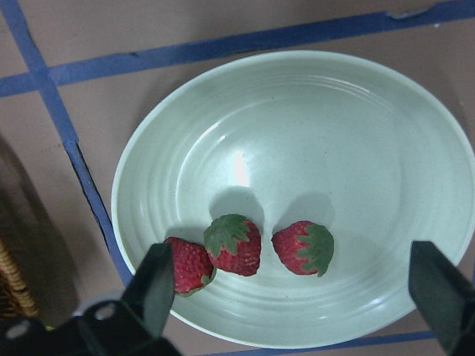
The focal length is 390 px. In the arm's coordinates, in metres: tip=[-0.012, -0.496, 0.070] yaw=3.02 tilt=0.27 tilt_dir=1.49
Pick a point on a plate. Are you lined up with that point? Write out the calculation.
Plate: pixel (279, 138)
Where the gripper would land: (284, 168)
Gap right in the image ~ -0.003 m
Gap up in the image ~ 0.019 m
Image right, in the arm's axes = (cos(yaw), sin(yaw)) = (cos(3.02), sin(3.02)) = (-0.993, 0.121)
Image up, in the arm's axes = (-sin(yaw), cos(yaw)) = (-0.121, -0.993)
Move = gap right * image right + gap up * image up = -0.003 * (-0.993, 0.121) + 0.019 * (-0.121, -0.993) = (0.001, -0.019) m
New position = tip + move = (-0.012, -0.496) + (0.001, -0.019) = (-0.011, -0.515) m
Distance to move = sqrt(0.001**2 + (-0.019)**2) = 0.019 m
Lined up (within 0.02 m)? 0.019 < 0.02, so yes
